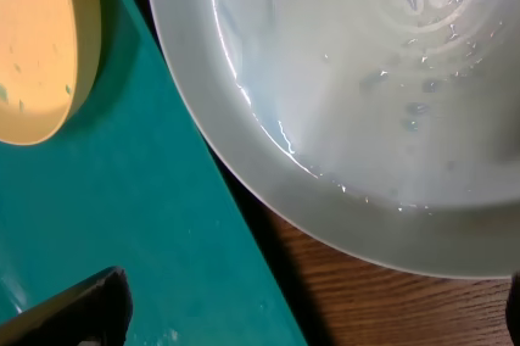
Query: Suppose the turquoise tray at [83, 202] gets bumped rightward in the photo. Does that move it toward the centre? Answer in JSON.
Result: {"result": "yes"}
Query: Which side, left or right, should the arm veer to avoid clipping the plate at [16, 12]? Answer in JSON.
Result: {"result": "right"}
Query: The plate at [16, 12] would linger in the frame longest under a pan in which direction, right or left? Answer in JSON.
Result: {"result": "left"}
